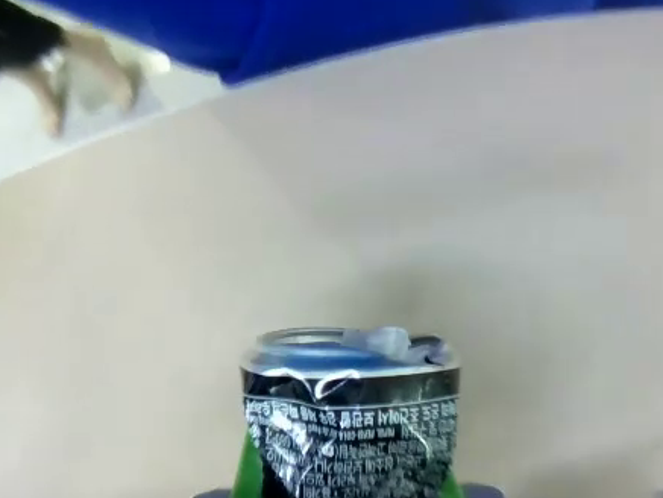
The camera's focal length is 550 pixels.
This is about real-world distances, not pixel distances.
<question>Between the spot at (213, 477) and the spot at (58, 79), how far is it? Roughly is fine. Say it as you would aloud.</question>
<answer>one hundred thirty-three centimetres</answer>
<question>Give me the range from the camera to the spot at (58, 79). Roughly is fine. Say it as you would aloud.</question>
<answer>one hundred twenty-nine centimetres</answer>
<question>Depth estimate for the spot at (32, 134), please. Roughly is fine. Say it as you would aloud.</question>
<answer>one hundred thirty-six centimetres</answer>
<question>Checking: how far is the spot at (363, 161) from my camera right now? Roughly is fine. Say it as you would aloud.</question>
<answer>twenty-eight centimetres</answer>
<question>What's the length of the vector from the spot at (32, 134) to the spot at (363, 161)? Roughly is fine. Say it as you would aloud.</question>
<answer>one hundred forty-one centimetres</answer>
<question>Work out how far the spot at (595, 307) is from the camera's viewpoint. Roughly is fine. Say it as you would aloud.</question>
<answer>twenty-six centimetres</answer>
